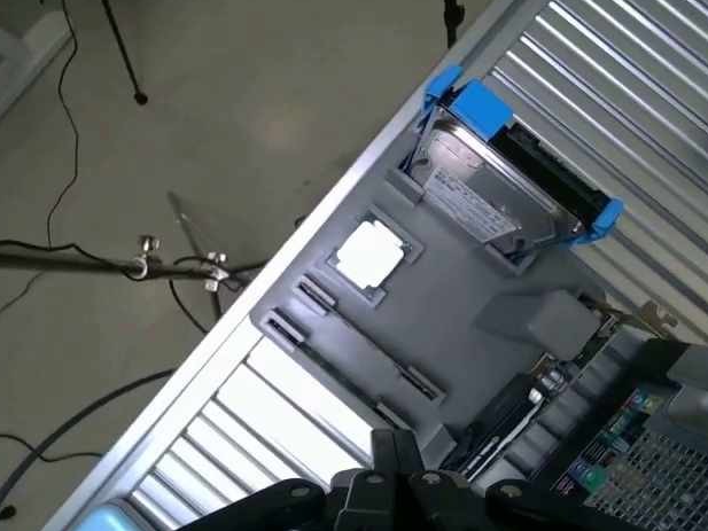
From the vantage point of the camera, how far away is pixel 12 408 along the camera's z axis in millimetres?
1232

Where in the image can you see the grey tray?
(459,307)

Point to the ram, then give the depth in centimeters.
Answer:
(507, 419), 28.6 centimeters

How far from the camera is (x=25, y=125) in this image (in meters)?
1.295

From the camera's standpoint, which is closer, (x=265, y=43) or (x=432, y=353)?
(x=432, y=353)

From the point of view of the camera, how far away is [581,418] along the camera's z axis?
362 mm

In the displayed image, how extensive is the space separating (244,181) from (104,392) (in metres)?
0.697

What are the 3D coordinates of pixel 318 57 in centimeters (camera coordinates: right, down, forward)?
(-10.1, -59.2, 129.3)

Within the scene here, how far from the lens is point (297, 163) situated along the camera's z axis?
49.82 inches

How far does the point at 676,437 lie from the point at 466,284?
17.0 cm

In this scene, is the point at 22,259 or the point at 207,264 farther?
the point at 207,264

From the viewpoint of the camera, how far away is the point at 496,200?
10.22 inches

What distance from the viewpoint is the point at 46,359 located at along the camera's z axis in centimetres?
124.0

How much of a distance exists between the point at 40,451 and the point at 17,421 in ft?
3.386

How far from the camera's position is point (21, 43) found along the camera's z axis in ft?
4.045

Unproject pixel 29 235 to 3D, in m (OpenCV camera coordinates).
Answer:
(-0.916, -0.084, 1.266)

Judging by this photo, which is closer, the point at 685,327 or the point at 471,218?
the point at 471,218

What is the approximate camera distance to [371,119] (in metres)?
1.270

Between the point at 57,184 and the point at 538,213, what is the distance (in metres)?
1.415
